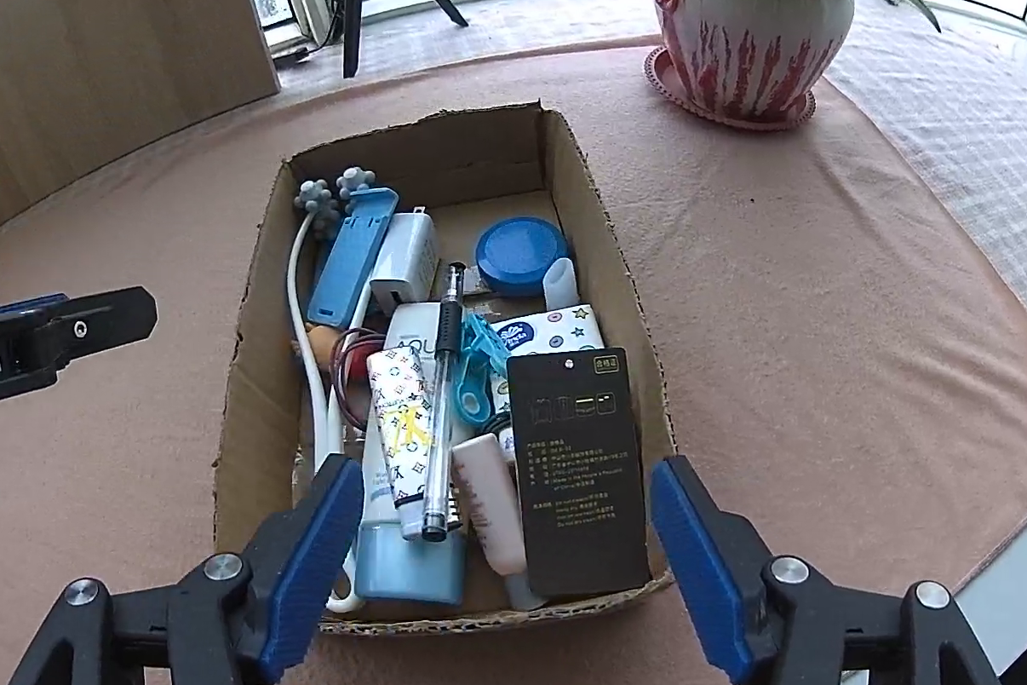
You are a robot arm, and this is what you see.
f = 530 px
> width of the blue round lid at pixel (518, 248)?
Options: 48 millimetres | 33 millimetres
48 millimetres
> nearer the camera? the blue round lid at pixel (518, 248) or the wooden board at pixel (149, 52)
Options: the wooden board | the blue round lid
the blue round lid
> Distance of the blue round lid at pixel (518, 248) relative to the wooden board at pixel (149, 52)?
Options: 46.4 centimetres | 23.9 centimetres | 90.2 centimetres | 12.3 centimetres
46.4 centimetres
